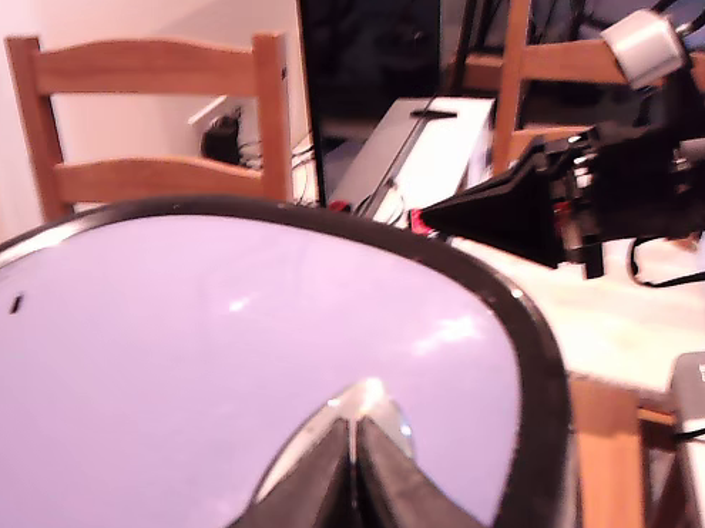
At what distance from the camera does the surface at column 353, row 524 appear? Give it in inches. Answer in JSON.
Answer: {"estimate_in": 4.6}
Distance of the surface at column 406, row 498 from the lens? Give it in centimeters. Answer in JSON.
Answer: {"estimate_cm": 9.4}
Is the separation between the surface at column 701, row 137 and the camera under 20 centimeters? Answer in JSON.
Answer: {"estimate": false}
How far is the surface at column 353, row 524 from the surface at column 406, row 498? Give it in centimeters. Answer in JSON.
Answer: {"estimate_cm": 2.7}
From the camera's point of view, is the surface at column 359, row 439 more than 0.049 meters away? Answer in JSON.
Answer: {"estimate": true}
